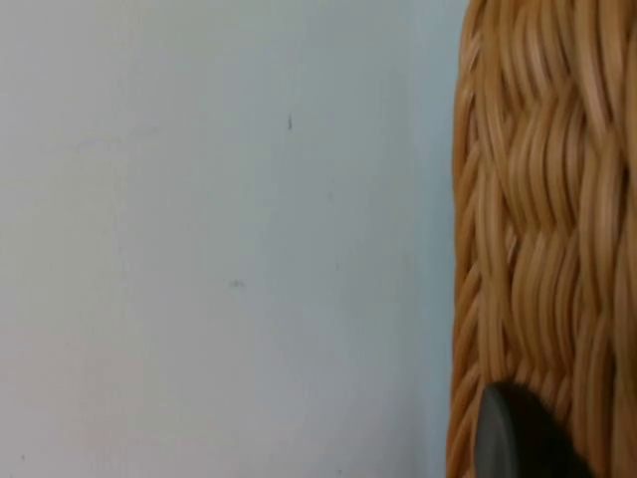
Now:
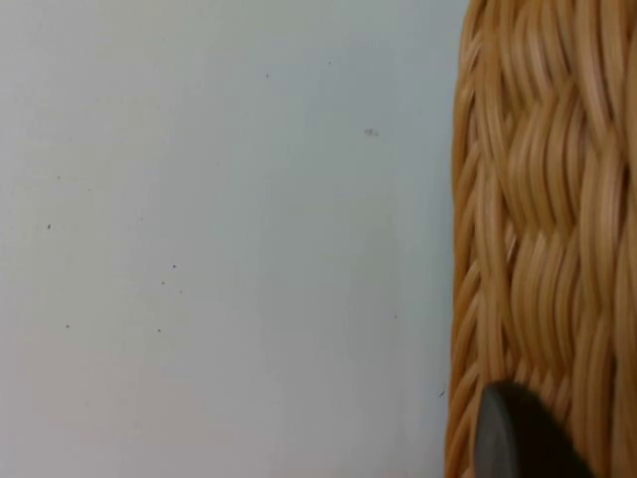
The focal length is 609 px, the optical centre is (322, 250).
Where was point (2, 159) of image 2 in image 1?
out of view
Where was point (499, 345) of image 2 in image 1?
moved
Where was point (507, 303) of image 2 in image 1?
moved
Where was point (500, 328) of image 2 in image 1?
moved
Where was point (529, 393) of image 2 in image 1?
on the gripper
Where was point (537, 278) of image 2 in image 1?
moved
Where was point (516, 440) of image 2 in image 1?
on the gripper
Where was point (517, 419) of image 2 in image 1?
on the gripper
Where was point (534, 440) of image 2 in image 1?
on the gripper
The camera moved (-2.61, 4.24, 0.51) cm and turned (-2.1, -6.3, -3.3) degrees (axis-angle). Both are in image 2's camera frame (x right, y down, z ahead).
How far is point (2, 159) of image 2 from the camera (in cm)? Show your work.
Match in image 1: out of view, so can't triangulate
Depth ≈ 16.9 cm
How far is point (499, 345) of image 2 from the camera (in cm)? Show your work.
Match in image 1: it moved, so can't triangulate
Depth ≈ 12.9 cm
